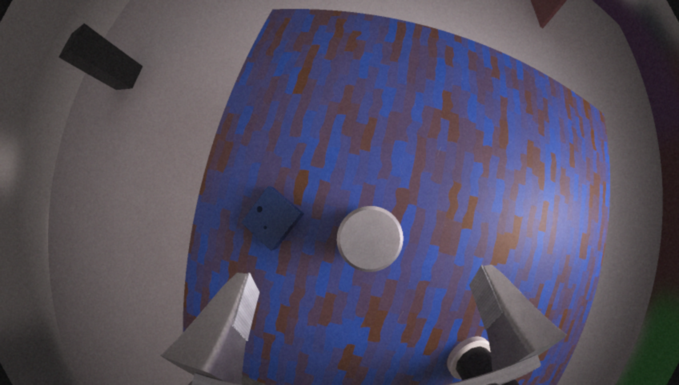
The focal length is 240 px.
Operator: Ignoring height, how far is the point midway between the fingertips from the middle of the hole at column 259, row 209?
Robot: 16 cm
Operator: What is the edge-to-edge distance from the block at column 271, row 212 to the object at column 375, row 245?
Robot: 7 cm
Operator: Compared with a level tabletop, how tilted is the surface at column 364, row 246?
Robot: 0 degrees
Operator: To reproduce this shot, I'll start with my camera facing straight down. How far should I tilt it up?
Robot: 7 degrees
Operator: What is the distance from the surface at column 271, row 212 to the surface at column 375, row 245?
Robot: 17 cm
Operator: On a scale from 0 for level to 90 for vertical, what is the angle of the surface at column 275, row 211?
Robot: 0 degrees
